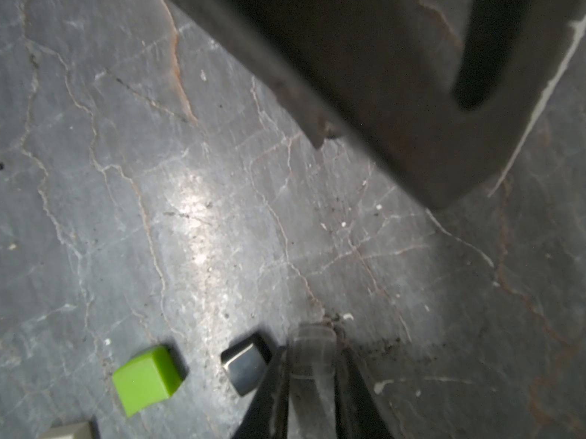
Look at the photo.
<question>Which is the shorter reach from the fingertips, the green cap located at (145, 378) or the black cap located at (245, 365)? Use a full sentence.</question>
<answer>Considering the green cap located at (145, 378) and the black cap located at (245, 365), the one nearest the gripper tips turns out to be the black cap.</answer>
